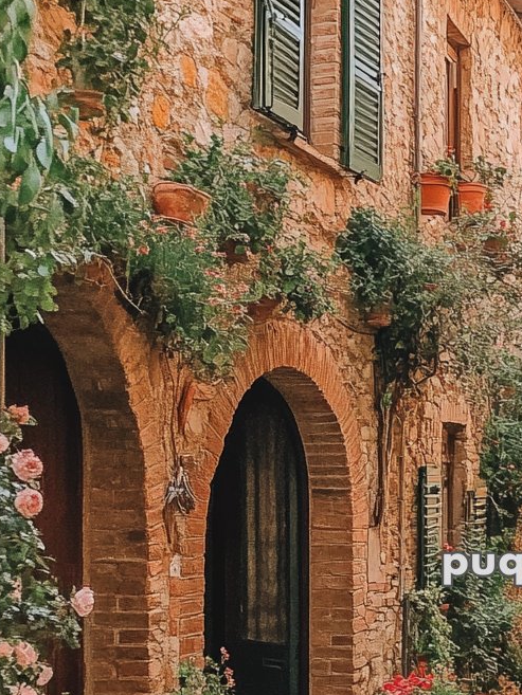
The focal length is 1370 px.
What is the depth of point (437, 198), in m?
9.94
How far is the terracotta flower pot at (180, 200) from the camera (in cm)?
571.1
